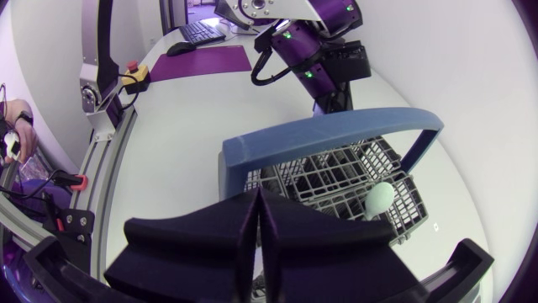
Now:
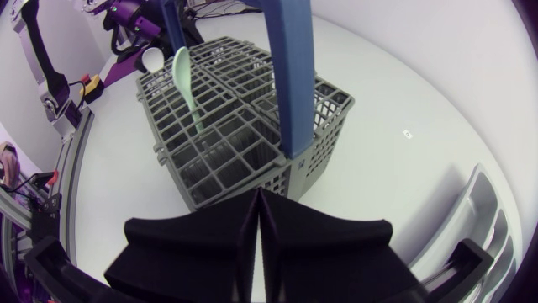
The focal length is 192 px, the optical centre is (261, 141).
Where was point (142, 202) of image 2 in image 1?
hidden
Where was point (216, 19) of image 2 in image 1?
hidden
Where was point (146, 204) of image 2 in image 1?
hidden
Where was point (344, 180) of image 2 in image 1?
hidden
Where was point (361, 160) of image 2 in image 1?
[403, 247]
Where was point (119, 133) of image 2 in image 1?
[175, 158]
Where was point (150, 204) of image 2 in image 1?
hidden
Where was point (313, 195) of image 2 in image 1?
hidden
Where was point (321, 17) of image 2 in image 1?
[381, 75]
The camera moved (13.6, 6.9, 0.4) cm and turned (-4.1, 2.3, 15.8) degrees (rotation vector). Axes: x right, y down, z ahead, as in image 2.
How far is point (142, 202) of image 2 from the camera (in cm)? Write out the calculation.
In image 1: hidden, so can't triangulate
Depth ≈ 22.4 cm
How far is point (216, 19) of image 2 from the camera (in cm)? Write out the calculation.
In image 1: hidden, so can't triangulate
Depth ≈ 76.4 cm
